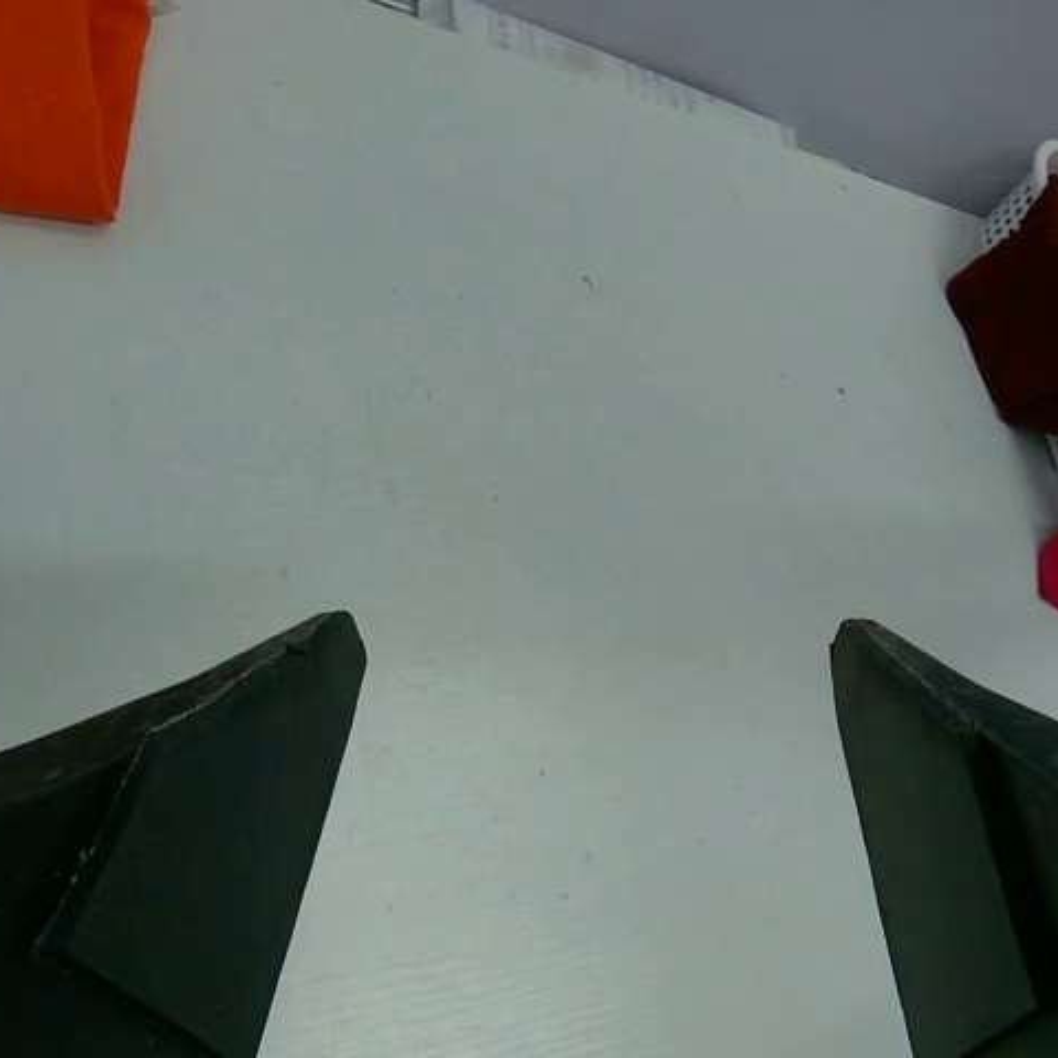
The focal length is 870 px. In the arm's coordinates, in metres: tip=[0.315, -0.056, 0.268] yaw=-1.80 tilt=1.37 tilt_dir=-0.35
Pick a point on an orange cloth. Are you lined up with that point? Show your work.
Orange cloth: pixel (34, 76)
Going straight down, the gripper lands at: (283, 811)
Offset right in the picture: about -0.156 m
Offset up in the picture: about 0.272 m
Picture right, in the arm's axes = (cos(yaw), sin(yaw)) = (cos(-1.80), sin(-1.80)) = (-0.227, -0.974)
Picture up, in the arm's axes = (-sin(yaw), cos(yaw)) = (0.974, -0.227)
Move = offset right * picture right + offset up * picture up = -0.156 * (-0.227, -0.974) + 0.272 * (0.974, -0.227) = (0.300, 0.090) m
New position = tip + move = (0.315, -0.056) + (0.300, 0.090) = (0.615, 0.034) m
Length of the move = sqrt(0.300^2 + 0.090^2) = 0.313 m
Lined up (within 0.02 m)? 0.313 >= 0.02, so no
